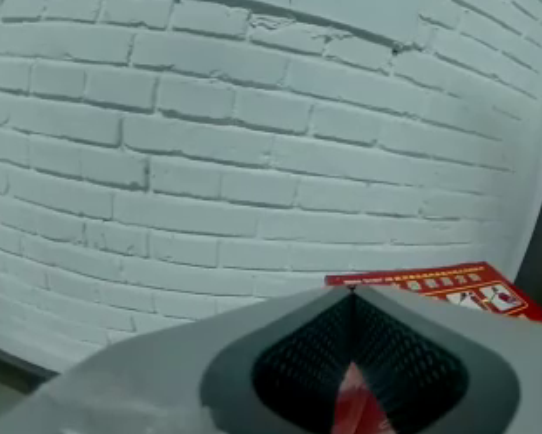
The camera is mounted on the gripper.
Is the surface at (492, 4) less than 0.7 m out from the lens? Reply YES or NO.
YES.
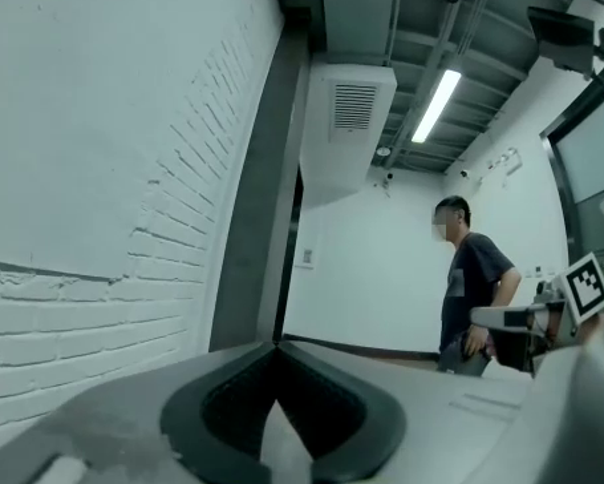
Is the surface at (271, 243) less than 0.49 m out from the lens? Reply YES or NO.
NO.
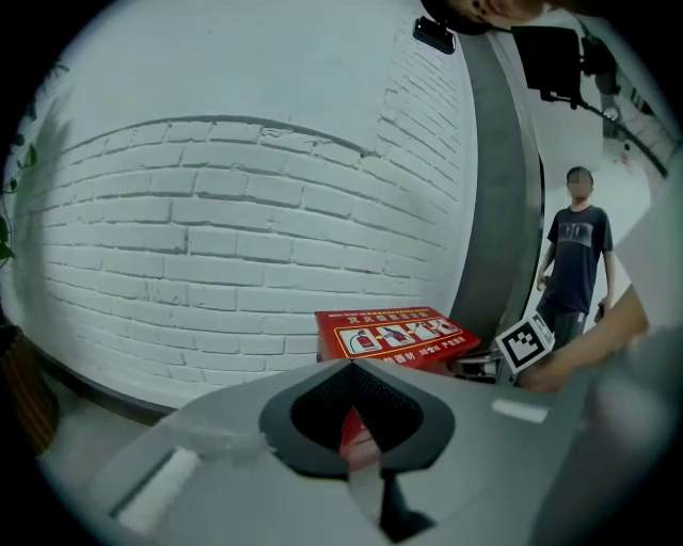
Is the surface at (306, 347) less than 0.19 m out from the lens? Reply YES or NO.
NO.
